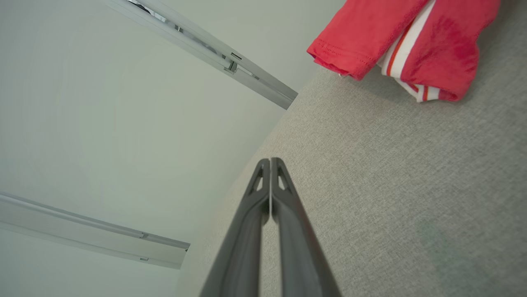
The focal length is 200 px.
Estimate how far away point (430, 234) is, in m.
0.131
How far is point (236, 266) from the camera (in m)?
0.056
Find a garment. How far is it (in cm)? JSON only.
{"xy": [412, 36], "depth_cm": 15.2}
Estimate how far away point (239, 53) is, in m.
0.632
